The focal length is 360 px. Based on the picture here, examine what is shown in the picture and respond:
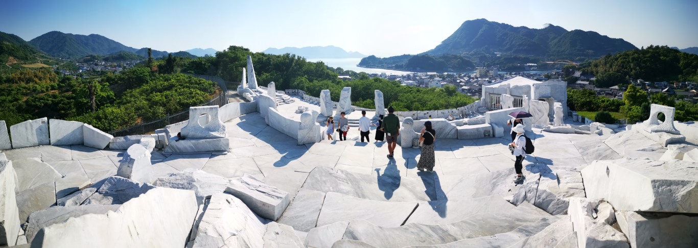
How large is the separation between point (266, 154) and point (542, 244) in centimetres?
689

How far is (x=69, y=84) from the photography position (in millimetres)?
39844

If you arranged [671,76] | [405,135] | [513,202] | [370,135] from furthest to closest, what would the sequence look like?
[671,76]
[370,135]
[405,135]
[513,202]

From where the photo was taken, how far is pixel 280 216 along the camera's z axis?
5352 mm

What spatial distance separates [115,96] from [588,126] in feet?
133

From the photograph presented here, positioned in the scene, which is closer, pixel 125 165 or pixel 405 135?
pixel 125 165

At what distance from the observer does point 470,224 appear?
4652 mm

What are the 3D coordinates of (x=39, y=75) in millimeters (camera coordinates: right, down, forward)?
(-39477, -6161, 46344)

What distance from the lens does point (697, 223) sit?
318cm

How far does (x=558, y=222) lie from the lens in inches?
165

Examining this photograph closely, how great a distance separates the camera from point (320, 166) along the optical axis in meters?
7.48

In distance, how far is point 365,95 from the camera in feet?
132

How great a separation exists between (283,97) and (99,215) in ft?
81.4

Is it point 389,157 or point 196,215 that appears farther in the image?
point 389,157

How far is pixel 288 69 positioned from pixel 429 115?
3131 cm

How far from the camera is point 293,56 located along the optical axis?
50812 mm

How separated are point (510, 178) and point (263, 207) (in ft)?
14.7

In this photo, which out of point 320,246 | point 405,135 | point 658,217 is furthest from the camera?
point 405,135

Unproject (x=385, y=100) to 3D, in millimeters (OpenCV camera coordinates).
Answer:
(4008, -2550, 39844)

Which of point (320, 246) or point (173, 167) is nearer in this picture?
point (320, 246)

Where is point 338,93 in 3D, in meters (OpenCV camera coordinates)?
(-1.13, -3.12, 37.25)

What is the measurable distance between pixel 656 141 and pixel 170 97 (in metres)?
29.6

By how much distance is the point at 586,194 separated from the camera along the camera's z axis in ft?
16.0
